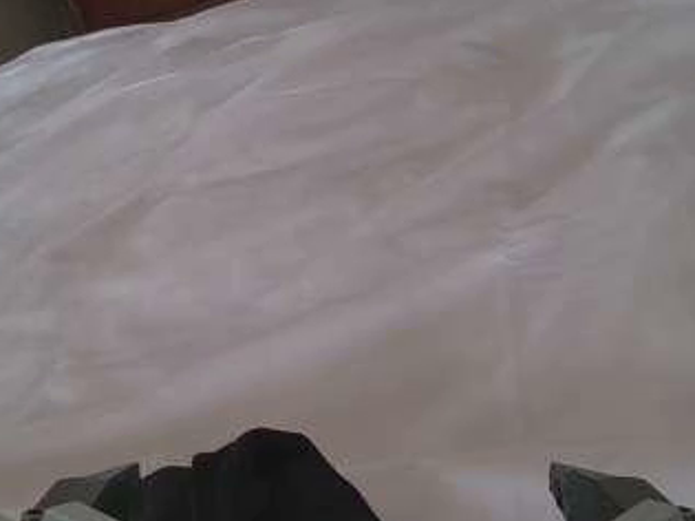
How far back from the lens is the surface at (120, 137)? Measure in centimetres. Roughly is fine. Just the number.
81
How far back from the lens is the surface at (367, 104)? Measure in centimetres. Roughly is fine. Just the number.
67
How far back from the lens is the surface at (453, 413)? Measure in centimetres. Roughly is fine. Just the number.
33
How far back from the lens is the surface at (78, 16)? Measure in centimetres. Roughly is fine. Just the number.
307
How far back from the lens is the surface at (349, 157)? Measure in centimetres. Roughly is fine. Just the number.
59
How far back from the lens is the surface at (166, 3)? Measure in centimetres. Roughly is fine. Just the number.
300
